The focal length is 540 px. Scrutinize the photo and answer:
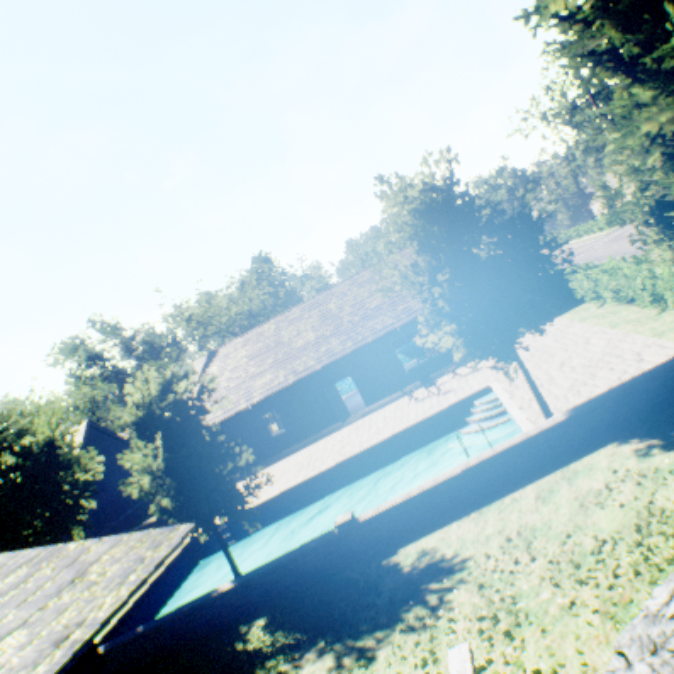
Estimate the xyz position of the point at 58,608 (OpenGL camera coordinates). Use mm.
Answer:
(-3015, -2924, -6542)

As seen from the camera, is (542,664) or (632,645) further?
(542,664)

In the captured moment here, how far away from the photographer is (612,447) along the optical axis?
1158 cm

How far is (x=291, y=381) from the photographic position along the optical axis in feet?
111

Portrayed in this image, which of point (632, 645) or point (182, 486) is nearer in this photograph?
point (632, 645)

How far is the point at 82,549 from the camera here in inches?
324

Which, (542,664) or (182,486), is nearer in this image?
(542,664)

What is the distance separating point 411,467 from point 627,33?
1877 centimetres

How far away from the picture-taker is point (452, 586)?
10.1m

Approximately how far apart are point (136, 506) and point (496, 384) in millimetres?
28515

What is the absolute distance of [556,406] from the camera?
51.8 ft

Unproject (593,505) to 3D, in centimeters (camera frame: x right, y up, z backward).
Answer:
(468, -301, -995)

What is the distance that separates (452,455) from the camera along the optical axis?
868 inches

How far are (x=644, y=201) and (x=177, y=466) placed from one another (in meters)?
13.0

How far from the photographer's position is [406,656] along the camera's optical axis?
354 inches

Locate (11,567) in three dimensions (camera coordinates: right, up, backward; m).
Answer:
(-4.40, -3.08, -8.12)

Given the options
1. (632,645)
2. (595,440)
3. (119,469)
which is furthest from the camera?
(119,469)

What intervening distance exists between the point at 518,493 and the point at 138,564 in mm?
7997

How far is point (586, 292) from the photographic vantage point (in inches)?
1067

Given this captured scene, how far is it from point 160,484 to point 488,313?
30.3 feet

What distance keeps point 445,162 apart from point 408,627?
985 cm

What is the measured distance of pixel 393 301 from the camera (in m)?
34.1

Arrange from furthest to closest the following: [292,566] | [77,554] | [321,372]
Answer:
[321,372] > [292,566] > [77,554]
